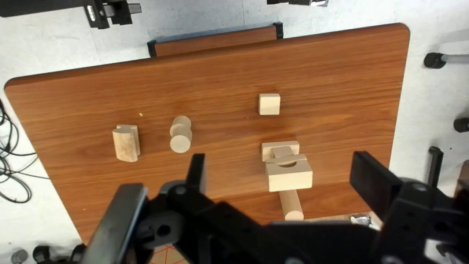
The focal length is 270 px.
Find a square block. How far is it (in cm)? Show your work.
Pixel: (269, 99)
Endpoints: (269, 93), (269, 114)
Size in pixels = 114 − 93 = 21 px
True size ≈ 3.4 cm
Depth = focal length × true size ÷ size in pixels = 270 × 3.4 ÷ 21 = 43.7 cm
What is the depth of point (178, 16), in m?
1.060
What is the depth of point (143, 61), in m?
0.393
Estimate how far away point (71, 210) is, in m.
0.504
